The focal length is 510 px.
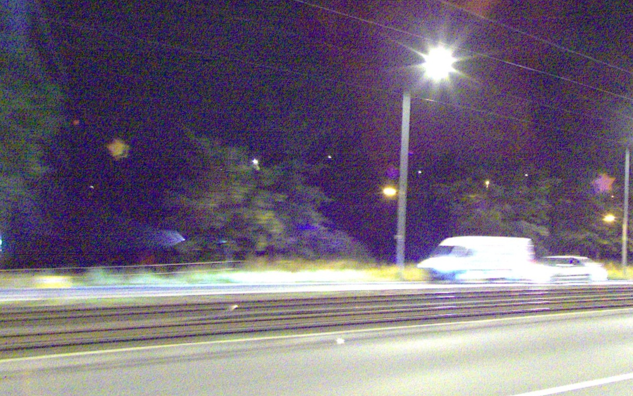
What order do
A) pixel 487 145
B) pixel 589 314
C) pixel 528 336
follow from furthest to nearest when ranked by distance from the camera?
pixel 487 145 > pixel 589 314 > pixel 528 336

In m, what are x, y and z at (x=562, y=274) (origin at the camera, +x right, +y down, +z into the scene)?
(11.20, 3.31, 21.91)

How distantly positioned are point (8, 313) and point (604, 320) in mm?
11792

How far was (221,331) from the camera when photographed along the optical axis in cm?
771

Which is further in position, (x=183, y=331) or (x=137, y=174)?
(x=137, y=174)

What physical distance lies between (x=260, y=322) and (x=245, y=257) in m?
25.0

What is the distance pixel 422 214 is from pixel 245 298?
50723 mm

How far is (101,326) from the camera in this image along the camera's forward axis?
846cm

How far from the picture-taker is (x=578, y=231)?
4645cm

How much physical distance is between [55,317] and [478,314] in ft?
26.3

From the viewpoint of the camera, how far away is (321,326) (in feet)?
27.4

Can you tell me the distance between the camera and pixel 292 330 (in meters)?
7.31

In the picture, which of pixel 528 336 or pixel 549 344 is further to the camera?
pixel 528 336

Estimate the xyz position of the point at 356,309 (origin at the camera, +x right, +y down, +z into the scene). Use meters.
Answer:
(0.83, 2.22, 10.43)

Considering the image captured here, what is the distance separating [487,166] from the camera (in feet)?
140

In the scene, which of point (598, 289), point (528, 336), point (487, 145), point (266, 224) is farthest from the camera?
point (487, 145)

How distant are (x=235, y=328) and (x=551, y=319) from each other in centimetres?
570

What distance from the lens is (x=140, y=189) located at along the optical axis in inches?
2879

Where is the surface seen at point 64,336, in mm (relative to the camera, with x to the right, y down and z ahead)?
(-3702, 1997, 7932)

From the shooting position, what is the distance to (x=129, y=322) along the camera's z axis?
28.4ft

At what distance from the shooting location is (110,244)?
6382 cm

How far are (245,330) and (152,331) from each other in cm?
127
